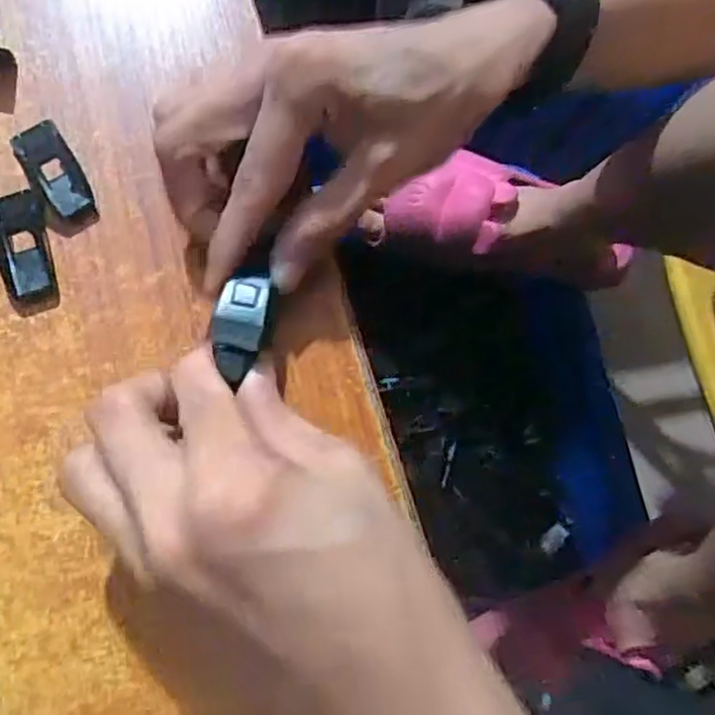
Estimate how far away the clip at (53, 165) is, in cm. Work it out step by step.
Edge pixels: (30, 127), (81, 223)
Physical size: about 4.2 cm
Size in pixels = sqrt((81 - 30)^2 + (223 - 127)^2) = 109 px
Focal length: about 670 px
Distance = focal length * physical size / size in pixels = 670 * 4.2 / 109 = 25.8 cm
